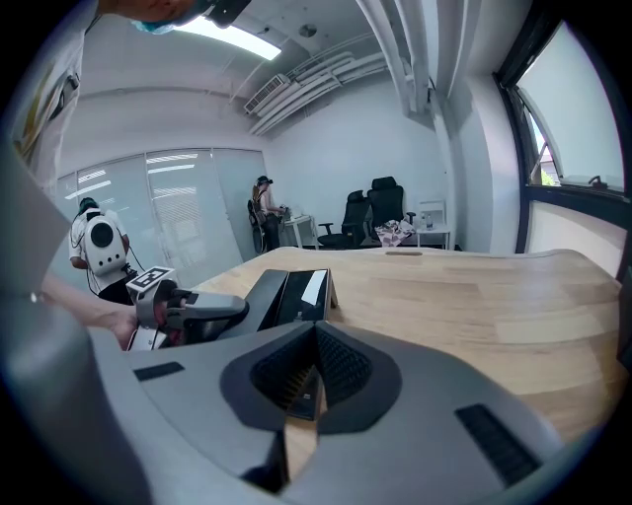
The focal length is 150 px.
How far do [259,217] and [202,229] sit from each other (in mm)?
1031

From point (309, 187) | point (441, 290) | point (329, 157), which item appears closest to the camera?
point (441, 290)

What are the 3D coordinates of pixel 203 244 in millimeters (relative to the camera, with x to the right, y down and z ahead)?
(-1971, -88, 2260)

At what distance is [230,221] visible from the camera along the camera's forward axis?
2.61 meters

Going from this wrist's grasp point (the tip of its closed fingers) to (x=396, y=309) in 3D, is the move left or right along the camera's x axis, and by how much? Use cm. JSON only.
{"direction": "right", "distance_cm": 14.9}

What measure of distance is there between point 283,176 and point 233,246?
1779mm

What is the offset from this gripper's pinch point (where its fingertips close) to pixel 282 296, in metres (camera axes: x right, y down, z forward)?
(-0.042, 0.015, 0.101)

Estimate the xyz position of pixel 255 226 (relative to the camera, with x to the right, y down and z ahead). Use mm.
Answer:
(-1111, -412, 2580)

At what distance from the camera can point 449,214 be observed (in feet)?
4.53

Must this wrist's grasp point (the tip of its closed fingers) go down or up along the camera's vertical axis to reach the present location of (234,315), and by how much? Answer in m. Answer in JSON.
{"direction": "down", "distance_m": 0.029}

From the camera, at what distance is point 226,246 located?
2.57 metres

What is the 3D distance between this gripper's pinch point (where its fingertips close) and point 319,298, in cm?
8.2

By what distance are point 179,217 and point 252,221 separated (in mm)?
1258

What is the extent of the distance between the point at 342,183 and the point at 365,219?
81.2 centimetres

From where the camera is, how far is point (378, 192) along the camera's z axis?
2.02 meters

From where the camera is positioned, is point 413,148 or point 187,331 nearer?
point 187,331

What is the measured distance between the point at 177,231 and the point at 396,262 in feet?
9.59

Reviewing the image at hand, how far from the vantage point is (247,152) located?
2.69m

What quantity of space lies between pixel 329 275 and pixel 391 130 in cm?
251.6

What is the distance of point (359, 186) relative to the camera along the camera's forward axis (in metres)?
2.25

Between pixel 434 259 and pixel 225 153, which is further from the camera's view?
pixel 225 153

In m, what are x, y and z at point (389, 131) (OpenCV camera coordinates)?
(1.049, -1.698, 1.709)

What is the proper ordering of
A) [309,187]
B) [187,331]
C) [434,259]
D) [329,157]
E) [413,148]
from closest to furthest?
[187,331] → [434,259] → [413,148] → [329,157] → [309,187]

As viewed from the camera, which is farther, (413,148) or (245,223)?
(245,223)

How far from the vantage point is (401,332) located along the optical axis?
0.618 ft

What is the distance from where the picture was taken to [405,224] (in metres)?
1.75

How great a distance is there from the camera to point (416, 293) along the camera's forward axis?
10.23 inches
